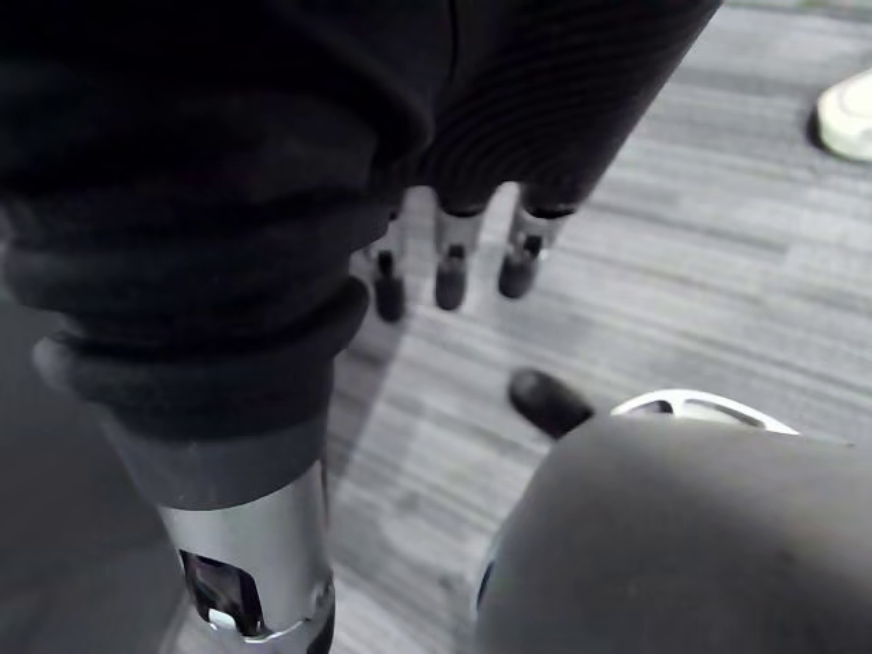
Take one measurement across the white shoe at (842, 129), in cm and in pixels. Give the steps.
Physical size ~ 8.7 cm
Edge pixels: (842, 81), (842, 157)
Apparent size = 157 - 81 = 76 px
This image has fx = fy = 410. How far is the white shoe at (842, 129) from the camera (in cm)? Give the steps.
Depth = focal length * physical size / apparent size = 410 * 8.7 / 76 = 46.9 cm
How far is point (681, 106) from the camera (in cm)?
55.5
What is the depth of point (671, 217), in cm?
54.3
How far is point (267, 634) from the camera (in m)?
0.09
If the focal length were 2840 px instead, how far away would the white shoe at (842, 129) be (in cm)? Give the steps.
Depth = focal length * physical size / apparent size = 2840 * 8.7 / 76 = 325.1 cm
